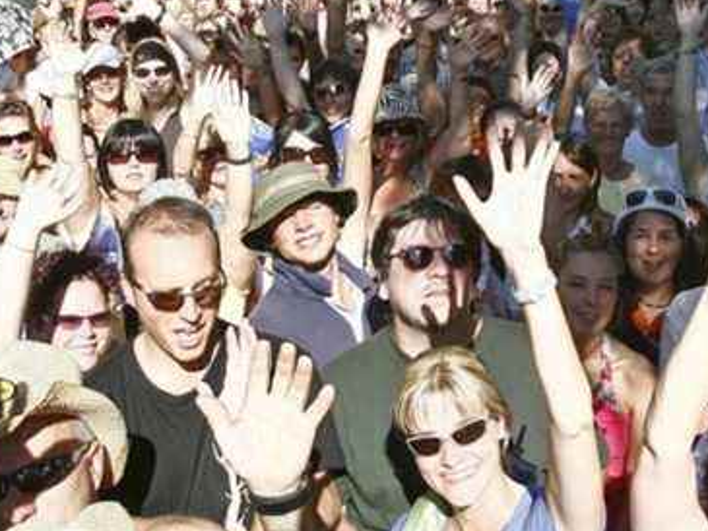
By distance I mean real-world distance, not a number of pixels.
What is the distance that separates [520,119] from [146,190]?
1773 mm

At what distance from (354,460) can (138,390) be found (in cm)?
62

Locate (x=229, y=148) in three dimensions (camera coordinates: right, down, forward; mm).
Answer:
(-469, -447, 4684)

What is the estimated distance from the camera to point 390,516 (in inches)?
132

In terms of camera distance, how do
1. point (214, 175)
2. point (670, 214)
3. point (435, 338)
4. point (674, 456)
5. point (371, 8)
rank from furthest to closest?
point (371, 8)
point (214, 175)
point (670, 214)
point (435, 338)
point (674, 456)

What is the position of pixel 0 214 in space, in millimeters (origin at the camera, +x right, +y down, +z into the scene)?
(-1398, -207, 4965)

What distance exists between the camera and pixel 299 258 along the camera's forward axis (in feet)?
14.0

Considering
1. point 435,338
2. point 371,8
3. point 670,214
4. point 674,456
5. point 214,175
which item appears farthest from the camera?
point 371,8

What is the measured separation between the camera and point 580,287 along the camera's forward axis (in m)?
3.93

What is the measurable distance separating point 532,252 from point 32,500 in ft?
4.13

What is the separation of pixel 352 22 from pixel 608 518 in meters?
8.88

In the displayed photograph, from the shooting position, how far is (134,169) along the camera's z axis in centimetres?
523

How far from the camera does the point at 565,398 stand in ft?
8.87

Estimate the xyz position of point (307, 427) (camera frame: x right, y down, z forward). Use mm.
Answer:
(-102, 360, 2759)

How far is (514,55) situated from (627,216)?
3.19 metres

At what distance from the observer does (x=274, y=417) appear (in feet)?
9.08

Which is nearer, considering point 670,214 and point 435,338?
point 435,338

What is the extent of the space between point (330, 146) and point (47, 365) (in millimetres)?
2705

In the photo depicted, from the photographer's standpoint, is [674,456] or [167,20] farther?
[167,20]

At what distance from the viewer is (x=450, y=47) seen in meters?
7.78

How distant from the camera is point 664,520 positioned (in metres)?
2.62

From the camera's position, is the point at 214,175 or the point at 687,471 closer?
the point at 687,471

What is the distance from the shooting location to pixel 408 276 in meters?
3.57
